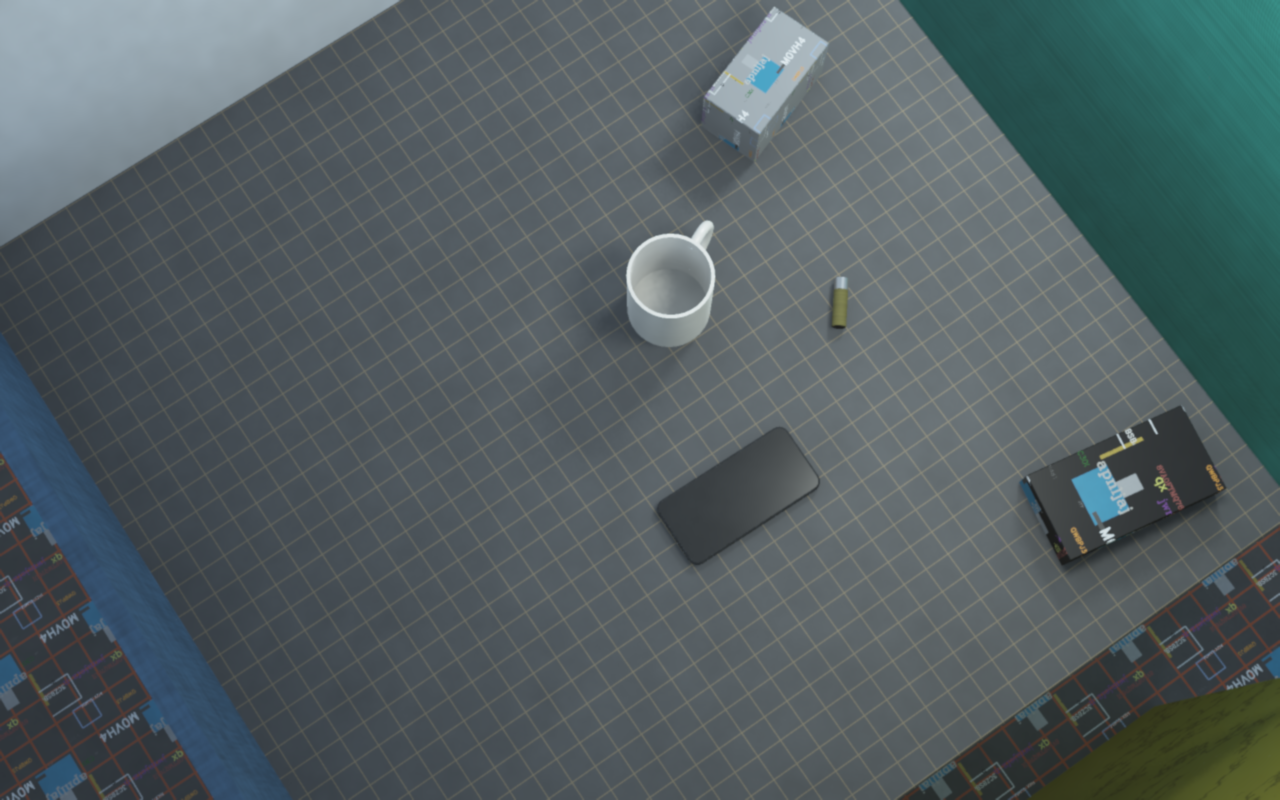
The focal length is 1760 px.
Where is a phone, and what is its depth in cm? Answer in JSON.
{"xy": [738, 495], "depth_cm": 169.4}
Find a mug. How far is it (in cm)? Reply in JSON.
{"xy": [671, 287], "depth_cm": 174.7}
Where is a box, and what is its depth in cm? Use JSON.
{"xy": [764, 84], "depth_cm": 172.2}
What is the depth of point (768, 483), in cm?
169.7
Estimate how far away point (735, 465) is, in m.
1.701
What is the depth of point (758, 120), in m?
1.714
